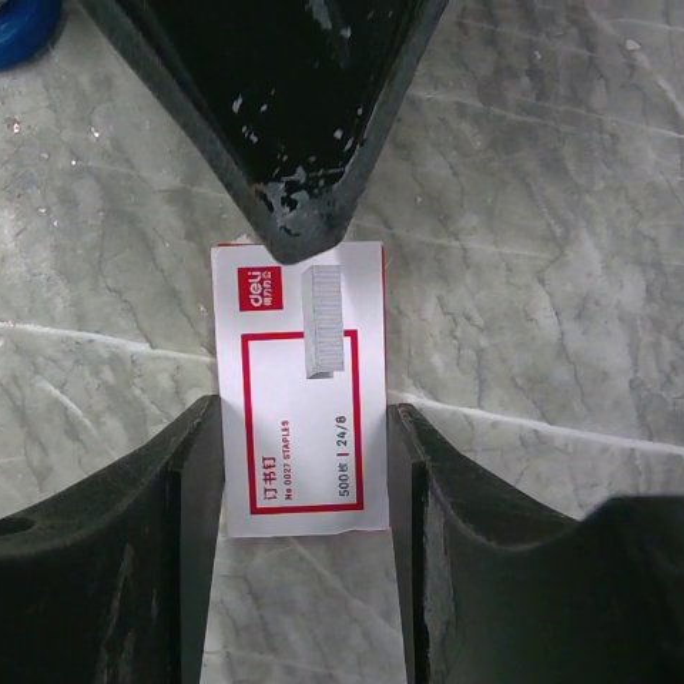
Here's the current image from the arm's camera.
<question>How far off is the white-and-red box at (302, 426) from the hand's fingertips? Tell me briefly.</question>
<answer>Close to 0.6 cm.</answer>
